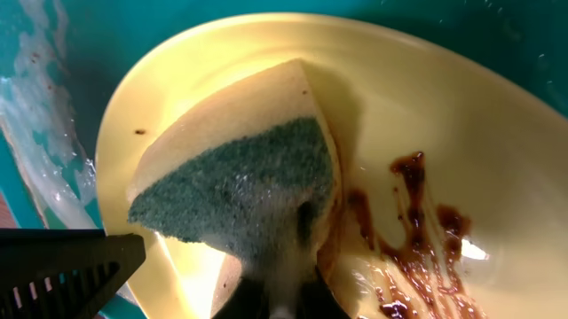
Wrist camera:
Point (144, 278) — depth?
15 cm.
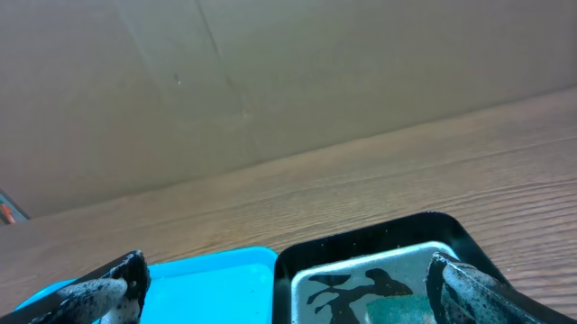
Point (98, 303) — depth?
7 cm.
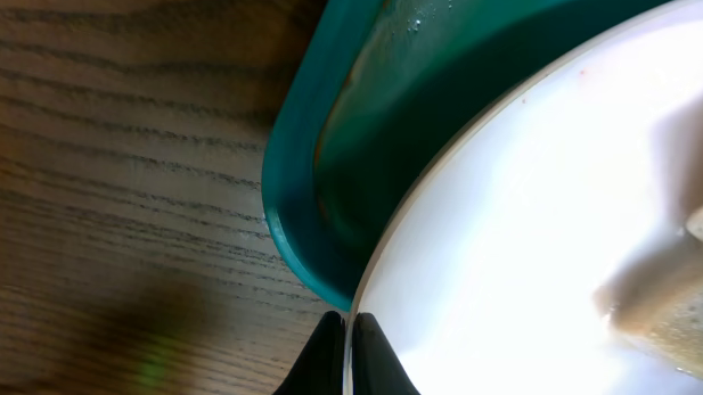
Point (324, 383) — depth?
6 cm.
